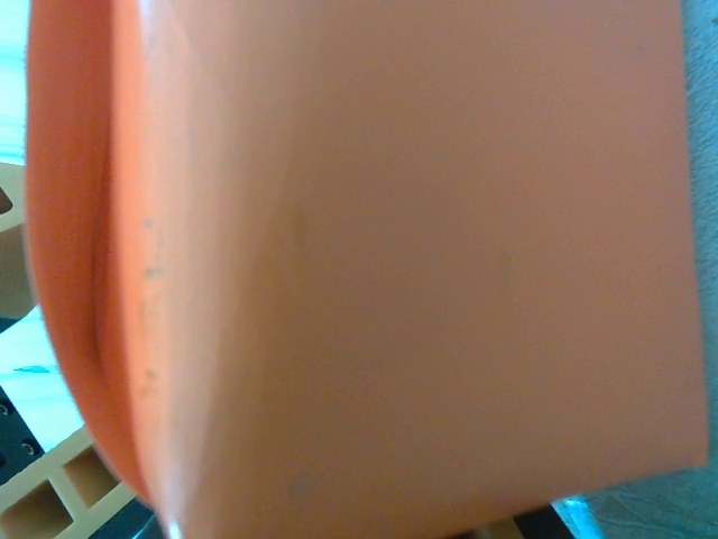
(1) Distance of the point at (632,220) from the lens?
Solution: about 65 mm
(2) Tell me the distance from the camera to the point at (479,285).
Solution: about 59 mm
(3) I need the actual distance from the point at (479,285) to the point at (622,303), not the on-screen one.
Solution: about 23 mm
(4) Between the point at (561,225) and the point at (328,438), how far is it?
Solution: about 43 mm
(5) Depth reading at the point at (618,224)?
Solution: about 65 mm
